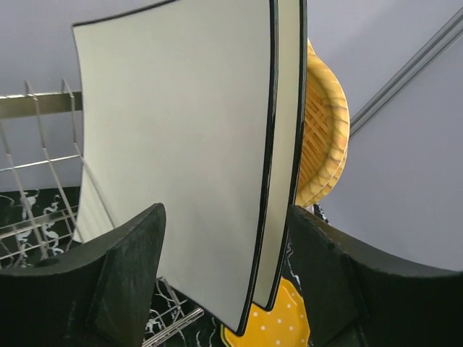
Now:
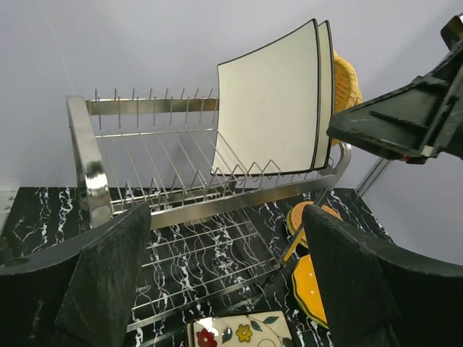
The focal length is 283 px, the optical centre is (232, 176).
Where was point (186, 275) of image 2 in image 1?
hidden
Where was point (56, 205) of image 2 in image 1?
out of view
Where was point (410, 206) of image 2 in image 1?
[359, 200]
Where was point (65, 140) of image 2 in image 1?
out of view
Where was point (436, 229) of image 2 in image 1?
[383, 230]
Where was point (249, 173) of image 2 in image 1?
hidden
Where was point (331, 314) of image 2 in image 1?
on the gripper
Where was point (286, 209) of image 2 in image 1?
hidden
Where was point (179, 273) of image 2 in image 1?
hidden
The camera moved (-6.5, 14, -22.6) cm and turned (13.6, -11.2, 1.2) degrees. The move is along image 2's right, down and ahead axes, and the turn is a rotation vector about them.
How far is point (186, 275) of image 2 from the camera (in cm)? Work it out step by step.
Same point in image 1: hidden, so can't triangulate
Depth ≈ 66.1 cm
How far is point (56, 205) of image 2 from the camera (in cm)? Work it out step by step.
Same point in image 1: out of view, so can't triangulate
Depth ≈ 71.1 cm
